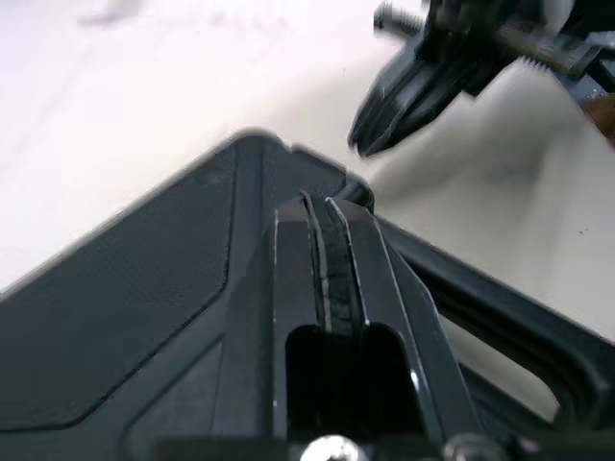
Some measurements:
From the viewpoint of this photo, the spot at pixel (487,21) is 14.8 cm away.
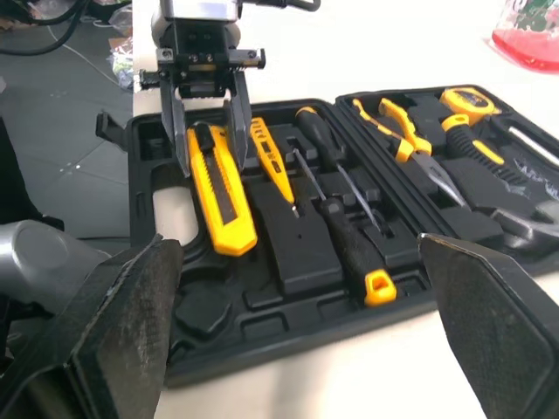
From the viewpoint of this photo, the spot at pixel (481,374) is 7.2 cm away.
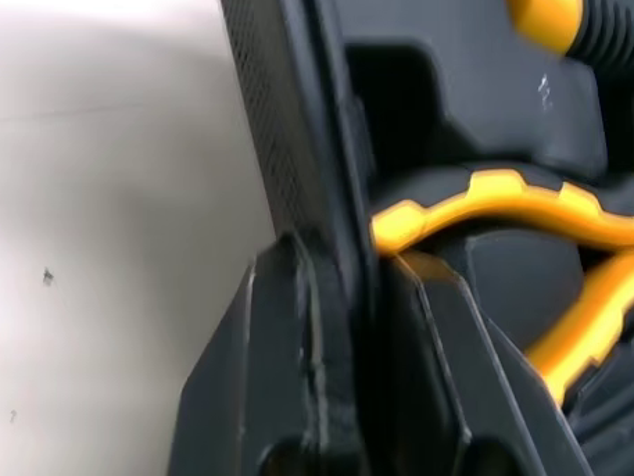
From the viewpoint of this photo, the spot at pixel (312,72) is 7.5 cm away.
